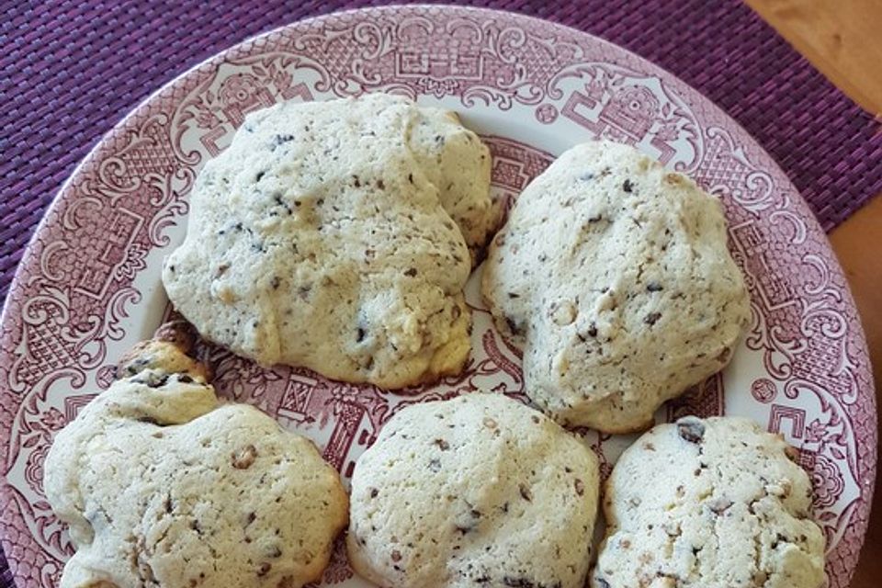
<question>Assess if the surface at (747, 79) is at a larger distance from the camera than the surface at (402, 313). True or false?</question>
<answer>True.</answer>
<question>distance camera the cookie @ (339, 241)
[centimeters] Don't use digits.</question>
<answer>Forty-four centimetres.</answer>
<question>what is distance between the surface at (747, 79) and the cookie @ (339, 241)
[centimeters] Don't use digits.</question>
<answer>Sixteen centimetres.</answer>
